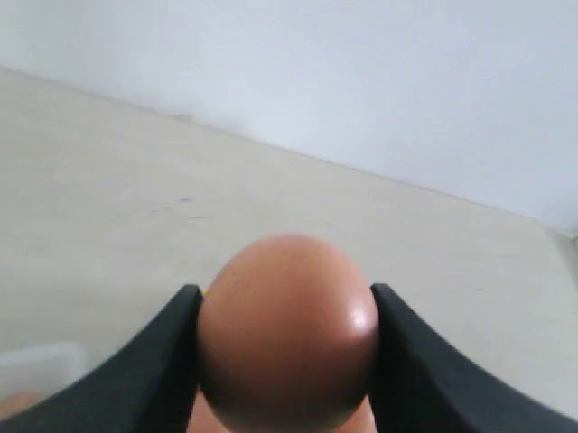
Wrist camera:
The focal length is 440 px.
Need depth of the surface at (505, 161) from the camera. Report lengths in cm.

approx. 60.3 centimeters

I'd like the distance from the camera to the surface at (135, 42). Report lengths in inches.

approx. 17.2 inches

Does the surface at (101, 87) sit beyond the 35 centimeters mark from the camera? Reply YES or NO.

YES

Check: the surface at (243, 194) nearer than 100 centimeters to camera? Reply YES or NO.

YES

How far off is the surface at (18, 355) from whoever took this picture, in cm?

approx. 29.3 centimeters

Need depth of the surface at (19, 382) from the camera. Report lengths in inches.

approx. 11.2 inches

